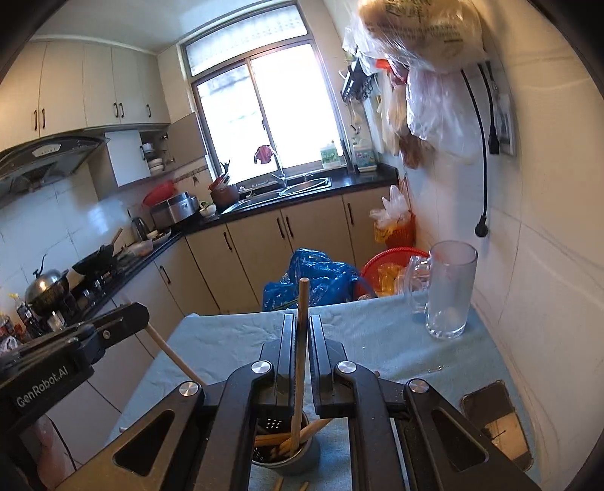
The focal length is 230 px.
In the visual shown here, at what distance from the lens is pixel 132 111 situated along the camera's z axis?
1117mm

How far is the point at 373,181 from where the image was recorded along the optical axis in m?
1.20

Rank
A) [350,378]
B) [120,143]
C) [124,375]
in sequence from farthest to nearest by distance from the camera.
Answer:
[120,143], [124,375], [350,378]

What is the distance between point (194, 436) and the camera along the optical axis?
0.05 m

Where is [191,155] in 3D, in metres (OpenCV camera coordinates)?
(-0.938, -0.924, 1.738)

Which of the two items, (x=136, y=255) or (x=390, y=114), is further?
(x=136, y=255)

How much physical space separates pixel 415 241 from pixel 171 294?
1442 millimetres

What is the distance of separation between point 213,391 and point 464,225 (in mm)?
719

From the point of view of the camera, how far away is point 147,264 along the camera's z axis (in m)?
1.13

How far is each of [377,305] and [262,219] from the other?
3.458 feet

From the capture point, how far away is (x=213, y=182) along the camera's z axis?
1.67 meters

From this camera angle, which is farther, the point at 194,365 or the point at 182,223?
the point at 182,223

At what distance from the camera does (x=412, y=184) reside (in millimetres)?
954

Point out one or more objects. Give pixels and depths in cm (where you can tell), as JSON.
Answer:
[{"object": "phone", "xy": [498, 423]}, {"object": "glass mug", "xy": [449, 289]}, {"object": "blue-grey cloth", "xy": [234, 332], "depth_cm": 49.6}, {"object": "round metal utensil holder", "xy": [302, 459], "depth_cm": 17.6}]

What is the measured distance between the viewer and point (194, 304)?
1.50 meters

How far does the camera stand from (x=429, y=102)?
1.198 feet

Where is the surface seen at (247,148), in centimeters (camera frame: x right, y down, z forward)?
(-42.9, -96.0, 178.3)

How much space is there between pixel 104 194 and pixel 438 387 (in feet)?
6.43
